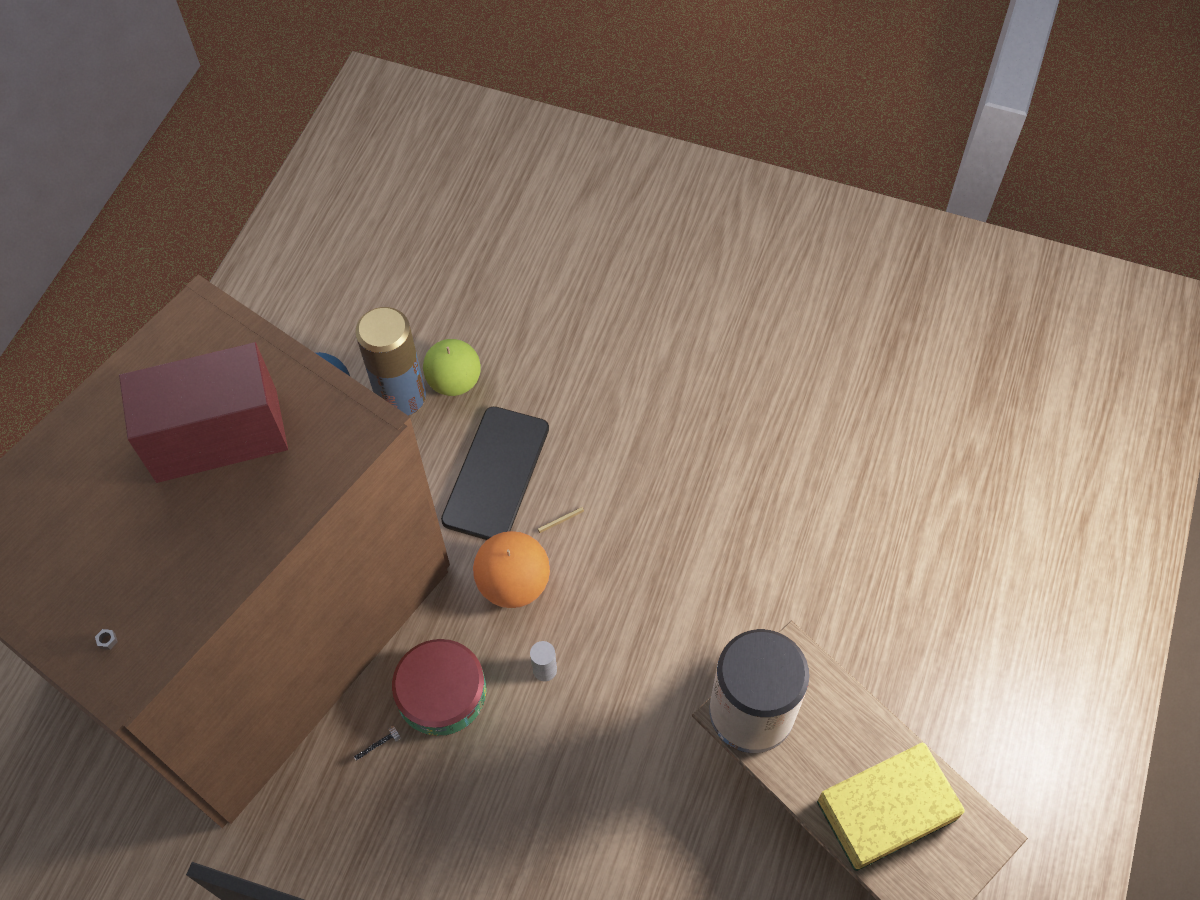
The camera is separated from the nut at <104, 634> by 1.0 meters.
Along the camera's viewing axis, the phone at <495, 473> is 1.4 meters out.
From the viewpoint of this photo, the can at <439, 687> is 1.2 meters away.
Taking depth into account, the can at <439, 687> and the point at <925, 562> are 0.5 meters apart.
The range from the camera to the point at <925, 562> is 1.3 meters.
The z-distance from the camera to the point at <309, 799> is 1.2 meters.
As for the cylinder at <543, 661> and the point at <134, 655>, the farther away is the cylinder at <543, 661>.
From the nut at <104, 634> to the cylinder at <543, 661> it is 0.4 meters.
